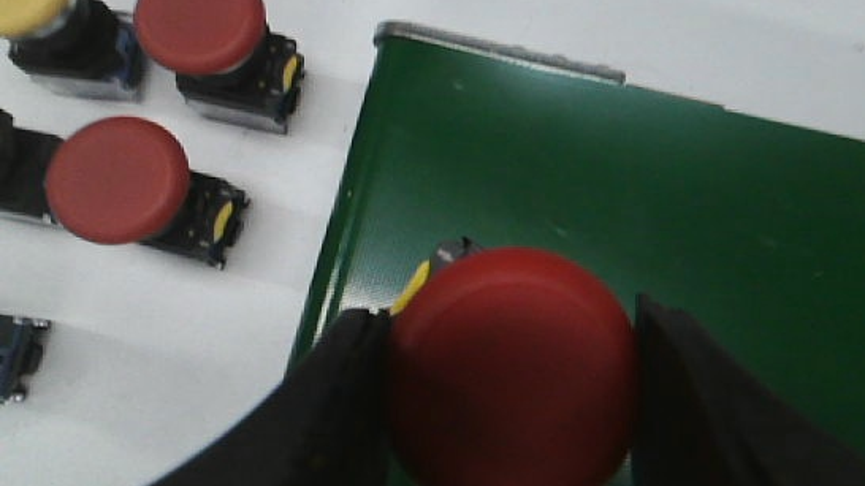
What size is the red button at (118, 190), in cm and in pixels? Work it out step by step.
Actual size ~ 3.6 cm
Opposite edges: (118, 117), (118, 243)
Size in the image = 243 - 117 = 126 px
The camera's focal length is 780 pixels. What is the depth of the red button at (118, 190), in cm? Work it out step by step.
Distance = focal length * actual size / size in the image = 780 * 3.6 / 126 = 22.3 cm
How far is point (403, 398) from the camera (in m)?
0.112
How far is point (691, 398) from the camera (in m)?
0.096
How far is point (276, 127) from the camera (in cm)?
29.3
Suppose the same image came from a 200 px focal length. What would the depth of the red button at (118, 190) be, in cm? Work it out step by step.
Distance = focal length * actual size / size in the image = 200 * 3.6 / 126 = 5.7 cm
